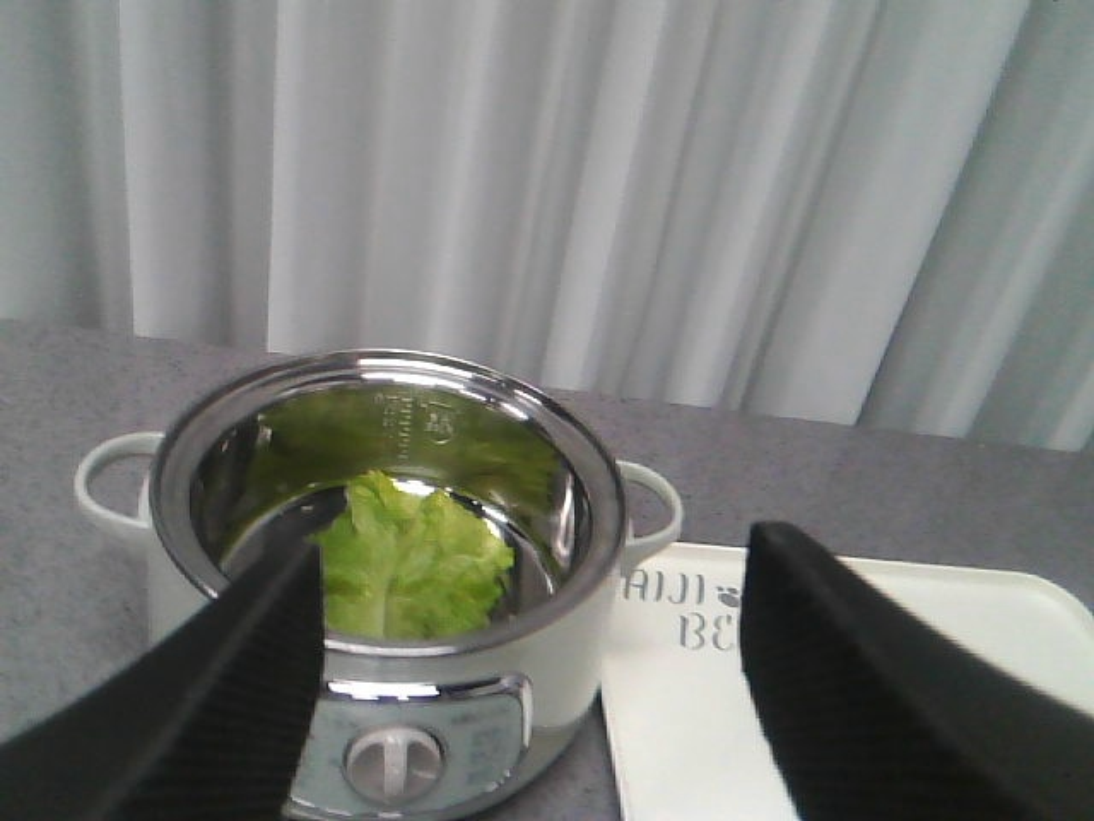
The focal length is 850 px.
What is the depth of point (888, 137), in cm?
71.3
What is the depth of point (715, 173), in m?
0.731
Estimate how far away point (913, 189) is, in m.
0.720
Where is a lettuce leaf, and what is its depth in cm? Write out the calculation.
Pixel: (416, 568)
Endpoints: (315, 536), (498, 597)
Span in the image = √((498 - 315)² + (597 - 536)²) = 193 px
True span ≈ 10.9 cm
Depth = focal length × true span / span in the image = 850 × 10.9 / 193 = 48.0 cm
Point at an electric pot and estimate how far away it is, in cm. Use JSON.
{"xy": [435, 727], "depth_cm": 35.0}
